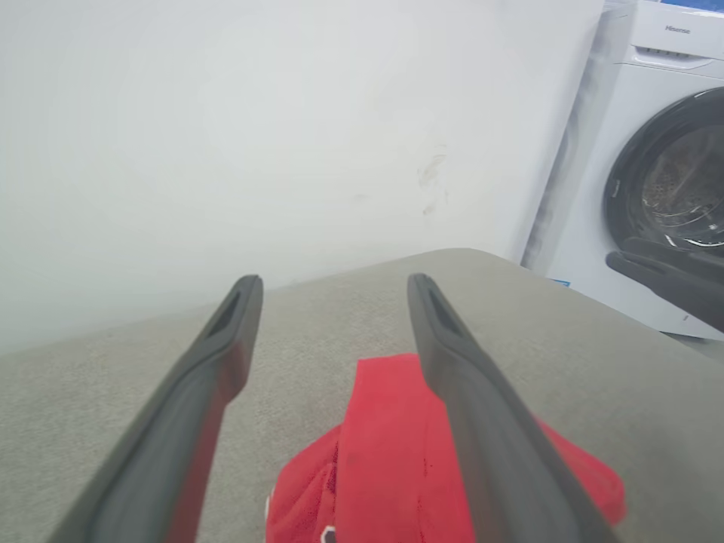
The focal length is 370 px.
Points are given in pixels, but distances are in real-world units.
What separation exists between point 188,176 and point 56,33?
211mm

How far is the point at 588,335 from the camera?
0.475 metres

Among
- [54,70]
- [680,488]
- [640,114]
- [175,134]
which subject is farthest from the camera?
[640,114]

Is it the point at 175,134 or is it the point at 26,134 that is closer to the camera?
the point at 26,134

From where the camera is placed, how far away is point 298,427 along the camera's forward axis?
29.1 centimetres

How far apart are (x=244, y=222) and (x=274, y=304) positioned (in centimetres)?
19.9

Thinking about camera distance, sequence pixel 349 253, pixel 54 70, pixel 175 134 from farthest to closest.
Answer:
pixel 349 253 > pixel 175 134 > pixel 54 70

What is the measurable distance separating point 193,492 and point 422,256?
0.624 m

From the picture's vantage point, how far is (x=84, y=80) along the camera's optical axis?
39.9 cm

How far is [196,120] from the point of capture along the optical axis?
0.489 meters

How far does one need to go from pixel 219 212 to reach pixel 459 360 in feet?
1.802

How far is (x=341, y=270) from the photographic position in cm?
76.1

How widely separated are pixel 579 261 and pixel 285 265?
111.5 centimetres

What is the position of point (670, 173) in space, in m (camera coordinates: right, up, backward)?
(0.935, 0.296, -1.112)

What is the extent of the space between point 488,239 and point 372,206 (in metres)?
0.472

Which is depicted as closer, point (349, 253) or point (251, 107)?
point (251, 107)

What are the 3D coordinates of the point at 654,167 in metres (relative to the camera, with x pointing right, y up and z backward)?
(0.939, 0.337, -1.183)

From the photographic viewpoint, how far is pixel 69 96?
396 mm

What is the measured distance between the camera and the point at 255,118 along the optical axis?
1.761 ft

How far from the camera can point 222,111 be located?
0.505 meters

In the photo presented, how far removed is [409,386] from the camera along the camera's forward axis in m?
0.237

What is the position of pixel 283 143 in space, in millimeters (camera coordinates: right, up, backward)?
(-127, 205, -579)

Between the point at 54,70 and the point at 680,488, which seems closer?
the point at 680,488
